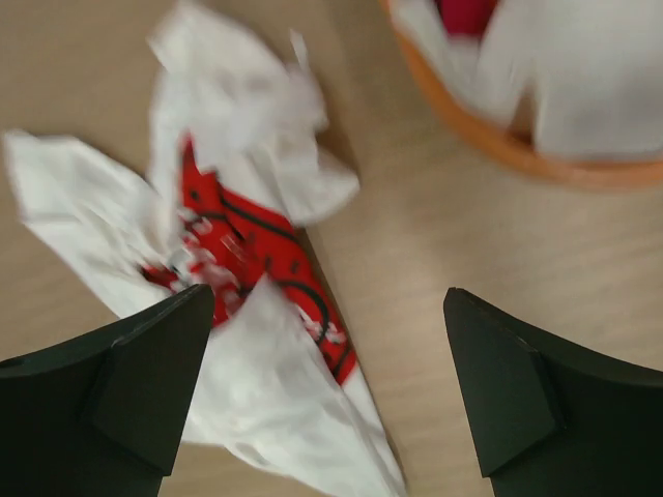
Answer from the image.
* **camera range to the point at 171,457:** 11.5 cm.
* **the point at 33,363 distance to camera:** 7.4 cm.
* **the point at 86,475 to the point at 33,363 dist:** 2.5 cm.
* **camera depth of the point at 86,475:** 7.8 cm.
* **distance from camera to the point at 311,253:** 34.3 cm.
